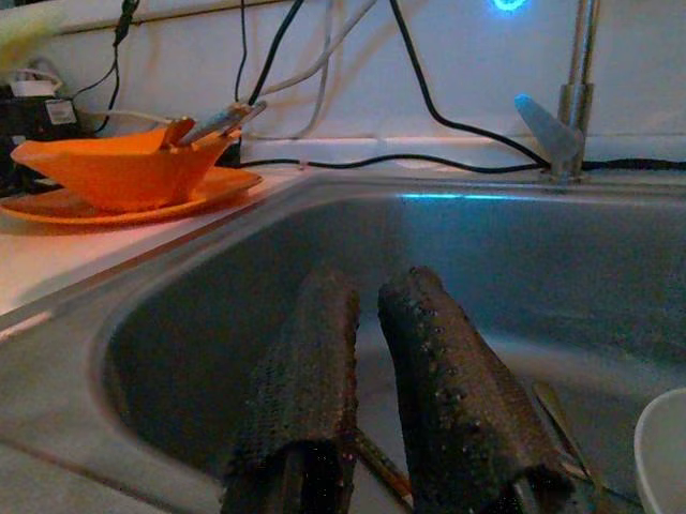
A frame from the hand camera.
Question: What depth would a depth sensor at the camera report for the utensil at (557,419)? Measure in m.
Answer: 0.371 metres

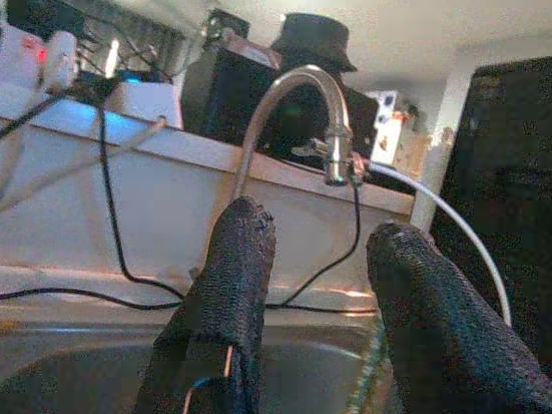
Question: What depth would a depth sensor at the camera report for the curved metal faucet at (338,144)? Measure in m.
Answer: 0.391 metres

